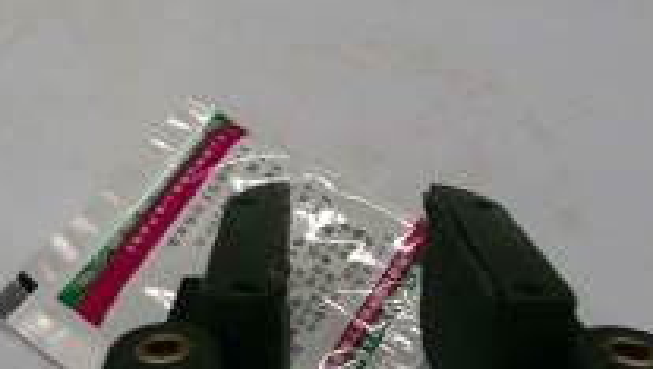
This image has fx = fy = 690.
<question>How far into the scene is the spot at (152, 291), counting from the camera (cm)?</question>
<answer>around 15.3 cm</answer>
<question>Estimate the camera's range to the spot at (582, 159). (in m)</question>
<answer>around 0.183 m</answer>
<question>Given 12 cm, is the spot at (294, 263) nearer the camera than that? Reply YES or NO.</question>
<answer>NO</answer>
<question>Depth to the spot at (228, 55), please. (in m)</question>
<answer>around 0.206 m</answer>
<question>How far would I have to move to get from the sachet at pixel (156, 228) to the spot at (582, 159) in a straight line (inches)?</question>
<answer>around 4.4 in</answer>
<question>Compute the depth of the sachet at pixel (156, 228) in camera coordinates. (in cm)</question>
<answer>around 16.4 cm</answer>
